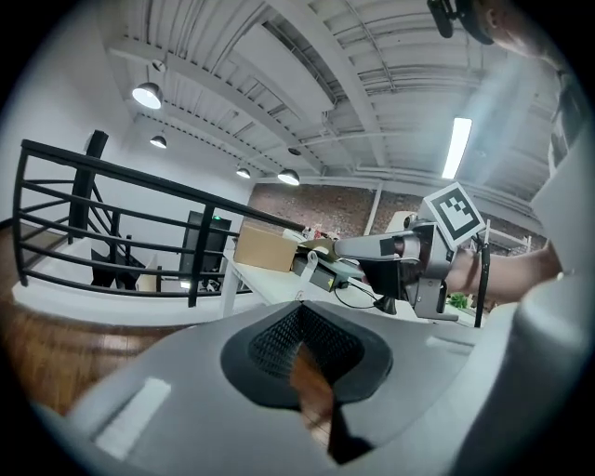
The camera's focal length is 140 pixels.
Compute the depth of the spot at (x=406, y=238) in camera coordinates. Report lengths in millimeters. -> 142 mm.
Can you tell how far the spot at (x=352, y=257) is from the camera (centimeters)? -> 17.2 cm.
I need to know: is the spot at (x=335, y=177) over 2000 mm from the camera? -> Yes.
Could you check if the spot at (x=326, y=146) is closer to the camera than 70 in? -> No.
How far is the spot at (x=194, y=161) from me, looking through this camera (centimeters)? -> 418.0 cm.
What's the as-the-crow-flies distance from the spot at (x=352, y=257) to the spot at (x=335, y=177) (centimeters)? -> 395.1 cm.
